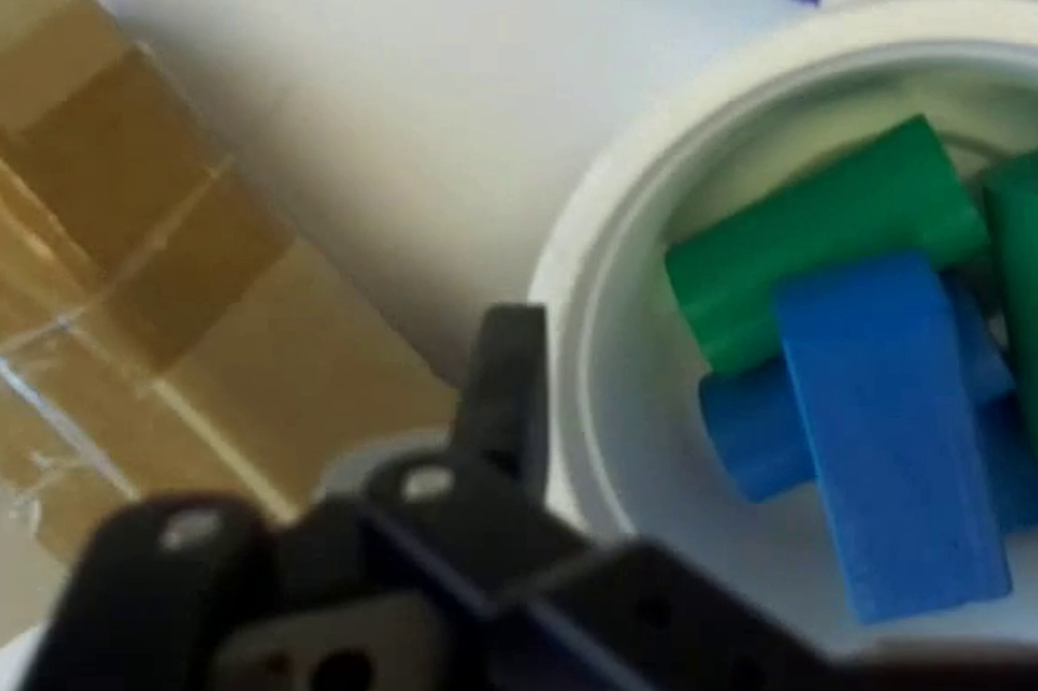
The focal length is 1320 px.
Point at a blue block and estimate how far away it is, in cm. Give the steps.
Location: (869, 342)
Edges: (852, 264), (936, 610)
Span in pixels = sqrt((936 - 852)^2 + (610 - 264)^2) = 356 px
Actual span ≈ 7.2 cm
Depth = focal length * actual span / span in pixels = 1320 * 7.2 / 356 = 26.7 cm
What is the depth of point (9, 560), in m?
0.266
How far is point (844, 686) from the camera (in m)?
0.085
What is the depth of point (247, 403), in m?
0.242
